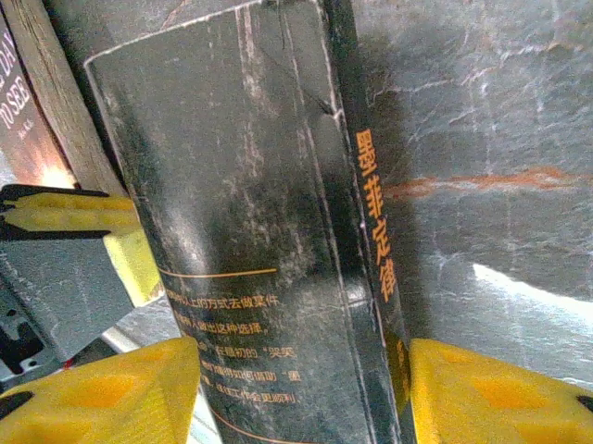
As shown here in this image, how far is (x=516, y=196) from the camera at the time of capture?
99mm

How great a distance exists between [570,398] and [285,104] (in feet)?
0.250

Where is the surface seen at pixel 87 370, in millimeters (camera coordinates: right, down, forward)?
(-43, 30, 72)

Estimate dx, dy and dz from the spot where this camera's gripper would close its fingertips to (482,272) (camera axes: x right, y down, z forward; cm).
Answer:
(5.6, -1.9, 1.8)

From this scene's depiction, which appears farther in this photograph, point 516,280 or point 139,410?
point 516,280

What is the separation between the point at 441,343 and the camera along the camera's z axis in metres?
0.085

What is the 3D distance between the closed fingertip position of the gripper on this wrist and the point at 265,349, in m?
0.010

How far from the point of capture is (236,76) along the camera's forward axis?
77 mm

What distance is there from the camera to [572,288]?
0.326 ft

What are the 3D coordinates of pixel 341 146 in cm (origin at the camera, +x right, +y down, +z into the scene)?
(0.9, -1.5, 7.7)

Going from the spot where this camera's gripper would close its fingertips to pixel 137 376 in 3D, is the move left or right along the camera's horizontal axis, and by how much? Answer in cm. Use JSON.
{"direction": "left", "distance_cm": 3.2}

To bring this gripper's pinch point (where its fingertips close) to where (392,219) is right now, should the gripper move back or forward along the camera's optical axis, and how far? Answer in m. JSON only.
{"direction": "forward", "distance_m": 0.029}

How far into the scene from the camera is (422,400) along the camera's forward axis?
0.265 feet

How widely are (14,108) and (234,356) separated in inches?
9.14

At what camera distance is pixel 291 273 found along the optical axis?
0.285ft

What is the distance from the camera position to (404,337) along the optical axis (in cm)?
9.8

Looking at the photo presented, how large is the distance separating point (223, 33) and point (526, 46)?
0.071 meters

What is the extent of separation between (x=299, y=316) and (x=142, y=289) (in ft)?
0.277

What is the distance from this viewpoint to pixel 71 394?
2.61 inches

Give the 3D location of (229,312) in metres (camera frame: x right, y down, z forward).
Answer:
(-0.019, 0.024, 0.095)

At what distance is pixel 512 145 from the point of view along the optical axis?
9.5cm

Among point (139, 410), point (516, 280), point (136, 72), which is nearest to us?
point (139, 410)

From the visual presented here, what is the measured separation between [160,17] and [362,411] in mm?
162

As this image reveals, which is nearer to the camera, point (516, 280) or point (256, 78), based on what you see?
point (256, 78)

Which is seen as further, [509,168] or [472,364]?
[509,168]

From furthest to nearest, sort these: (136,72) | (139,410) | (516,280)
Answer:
(516,280)
(136,72)
(139,410)
